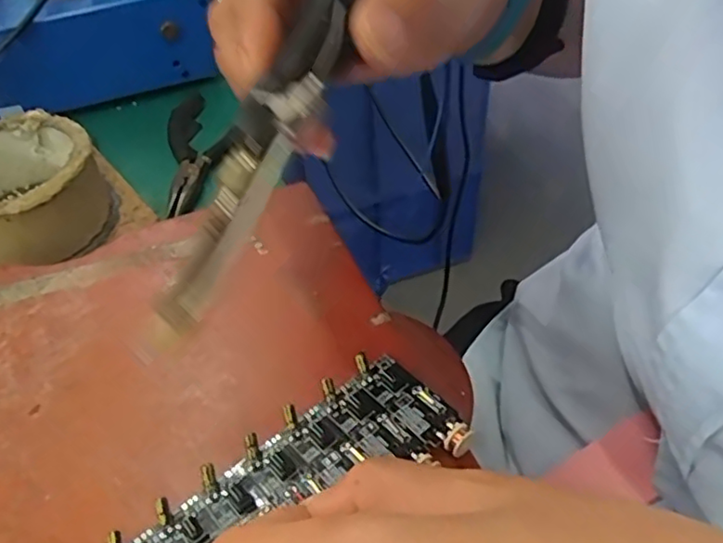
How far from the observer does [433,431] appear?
0.199 metres

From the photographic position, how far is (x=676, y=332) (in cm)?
20.3

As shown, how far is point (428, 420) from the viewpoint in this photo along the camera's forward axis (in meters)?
0.202

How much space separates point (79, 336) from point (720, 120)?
23.1 centimetres

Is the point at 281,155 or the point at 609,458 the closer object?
the point at 281,155

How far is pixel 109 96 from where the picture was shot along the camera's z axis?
1.364 ft

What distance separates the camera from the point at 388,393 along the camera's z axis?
0.690ft

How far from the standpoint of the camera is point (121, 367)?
0.222 m

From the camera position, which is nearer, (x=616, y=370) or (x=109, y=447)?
(x=109, y=447)

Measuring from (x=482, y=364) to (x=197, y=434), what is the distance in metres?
0.233

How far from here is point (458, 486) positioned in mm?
139

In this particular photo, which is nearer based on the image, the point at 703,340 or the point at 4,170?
the point at 703,340

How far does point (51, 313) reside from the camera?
0.793ft

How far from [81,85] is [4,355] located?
0.236 metres

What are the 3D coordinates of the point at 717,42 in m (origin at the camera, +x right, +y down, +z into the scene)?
(0.105, -0.068, 0.194)

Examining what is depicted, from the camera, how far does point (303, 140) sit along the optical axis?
0.174 meters

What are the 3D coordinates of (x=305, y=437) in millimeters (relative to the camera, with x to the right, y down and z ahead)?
(-18, 53, 199)

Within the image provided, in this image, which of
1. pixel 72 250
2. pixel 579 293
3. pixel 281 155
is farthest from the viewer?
pixel 579 293

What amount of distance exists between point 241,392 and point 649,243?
14.7cm

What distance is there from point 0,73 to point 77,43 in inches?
2.00

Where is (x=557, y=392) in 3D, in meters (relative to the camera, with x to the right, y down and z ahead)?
(0.096, 0.060, 0.318)

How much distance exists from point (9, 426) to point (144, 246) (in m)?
0.095

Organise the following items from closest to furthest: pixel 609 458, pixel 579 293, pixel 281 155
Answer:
pixel 281 155, pixel 609 458, pixel 579 293
